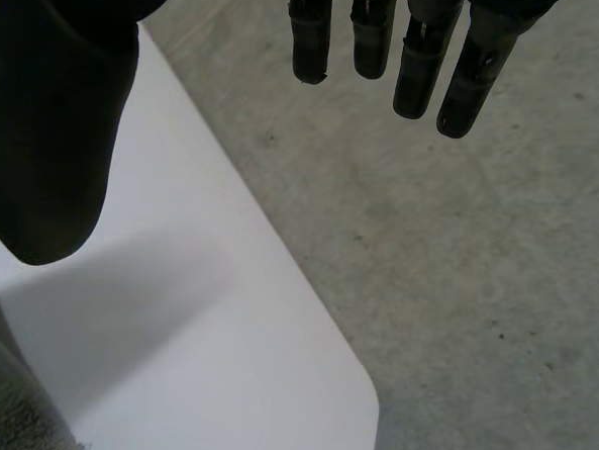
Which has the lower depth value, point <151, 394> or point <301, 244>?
point <151, 394>

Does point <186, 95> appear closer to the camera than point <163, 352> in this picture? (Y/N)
N

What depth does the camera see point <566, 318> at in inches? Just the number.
21.7

